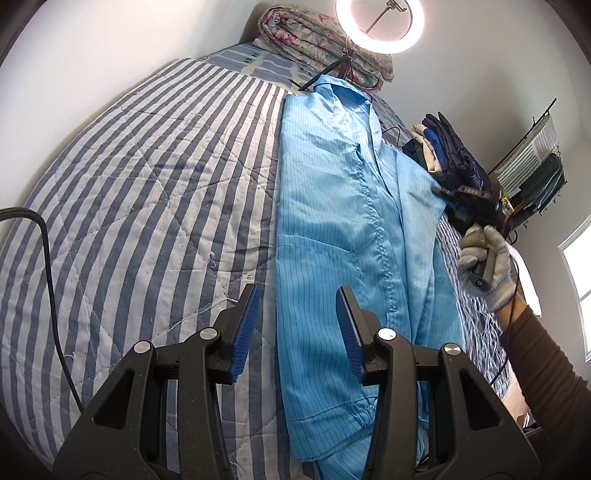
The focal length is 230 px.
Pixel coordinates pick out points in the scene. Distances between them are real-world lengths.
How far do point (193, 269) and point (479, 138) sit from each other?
2493 mm

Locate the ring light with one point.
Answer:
(378, 26)

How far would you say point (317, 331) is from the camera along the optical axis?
180 millimetres

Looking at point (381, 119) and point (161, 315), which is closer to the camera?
point (161, 315)

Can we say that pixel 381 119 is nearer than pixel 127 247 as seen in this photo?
No

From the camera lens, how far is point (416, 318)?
248 mm

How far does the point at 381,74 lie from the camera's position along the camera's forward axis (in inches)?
37.36

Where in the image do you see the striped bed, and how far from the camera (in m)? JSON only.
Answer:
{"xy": [147, 192], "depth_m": 0.188}

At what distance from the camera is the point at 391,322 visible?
0.224 metres

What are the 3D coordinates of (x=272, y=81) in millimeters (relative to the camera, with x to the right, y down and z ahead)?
(-65, -425, 534)

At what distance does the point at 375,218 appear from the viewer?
1.035 ft

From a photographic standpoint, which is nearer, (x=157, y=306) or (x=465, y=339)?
(x=157, y=306)

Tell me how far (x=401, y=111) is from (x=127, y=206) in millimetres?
1946

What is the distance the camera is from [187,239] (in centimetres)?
18.6

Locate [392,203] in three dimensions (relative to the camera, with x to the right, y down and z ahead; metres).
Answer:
(0.171, -0.053, 0.376)

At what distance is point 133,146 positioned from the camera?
0.673ft

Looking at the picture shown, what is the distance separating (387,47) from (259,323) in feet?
2.340

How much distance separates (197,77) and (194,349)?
1.639 ft

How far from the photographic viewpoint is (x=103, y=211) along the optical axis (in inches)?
6.08
